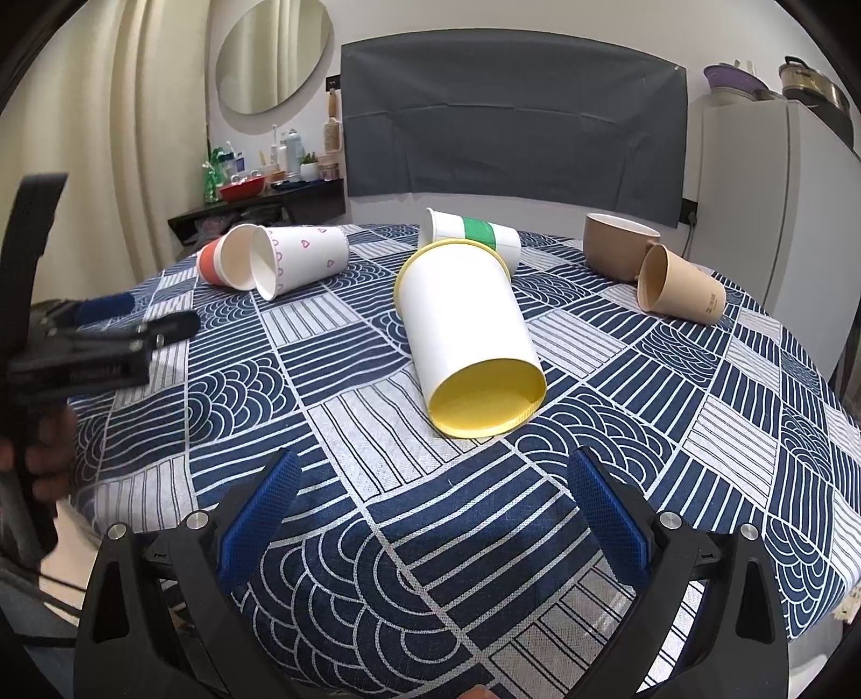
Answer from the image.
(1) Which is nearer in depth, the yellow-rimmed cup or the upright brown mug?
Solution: yellow-rimmed cup
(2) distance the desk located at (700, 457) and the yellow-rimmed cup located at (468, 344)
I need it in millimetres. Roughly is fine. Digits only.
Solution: 147
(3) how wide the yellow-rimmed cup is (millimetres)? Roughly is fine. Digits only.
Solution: 54
